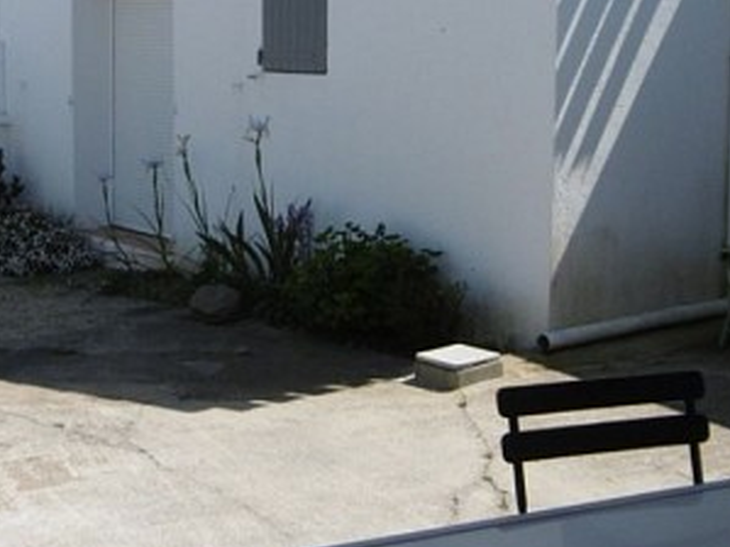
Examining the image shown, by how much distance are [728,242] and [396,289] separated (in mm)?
2179

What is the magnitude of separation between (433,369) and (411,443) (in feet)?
3.24

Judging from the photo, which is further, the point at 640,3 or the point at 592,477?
the point at 640,3

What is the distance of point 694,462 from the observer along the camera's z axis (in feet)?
10.9

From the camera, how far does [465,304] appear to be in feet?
25.5

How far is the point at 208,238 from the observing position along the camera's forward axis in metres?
8.94

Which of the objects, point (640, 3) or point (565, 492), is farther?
point (640, 3)

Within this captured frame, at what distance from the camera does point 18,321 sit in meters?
8.46

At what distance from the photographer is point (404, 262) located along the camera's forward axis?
24.9ft

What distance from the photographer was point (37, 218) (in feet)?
35.7

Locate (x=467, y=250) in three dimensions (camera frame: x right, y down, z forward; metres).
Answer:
(0.60, -0.14, 7.73)

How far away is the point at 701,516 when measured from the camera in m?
2.65

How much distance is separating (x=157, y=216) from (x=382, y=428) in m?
4.73

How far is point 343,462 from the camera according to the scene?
556 cm

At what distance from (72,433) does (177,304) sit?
9.99 feet

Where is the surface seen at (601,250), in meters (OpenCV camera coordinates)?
(1.34, -0.14, 7.51)

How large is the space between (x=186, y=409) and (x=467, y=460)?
154cm

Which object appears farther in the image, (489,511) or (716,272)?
(716,272)

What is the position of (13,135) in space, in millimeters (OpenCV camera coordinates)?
(-3311, -1294, 11751)

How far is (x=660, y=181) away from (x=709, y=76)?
734 millimetres

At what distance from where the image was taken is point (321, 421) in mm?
6193
